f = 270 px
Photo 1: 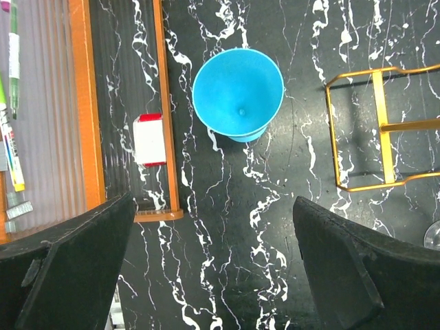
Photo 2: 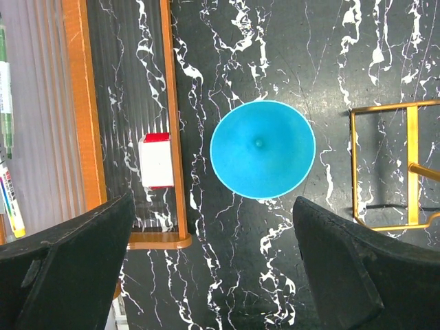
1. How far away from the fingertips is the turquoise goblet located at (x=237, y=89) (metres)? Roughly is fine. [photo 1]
0.21
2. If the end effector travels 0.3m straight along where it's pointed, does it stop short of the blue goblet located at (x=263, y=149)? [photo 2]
No.
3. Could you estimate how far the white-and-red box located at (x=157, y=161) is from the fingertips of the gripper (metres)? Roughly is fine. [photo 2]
0.25
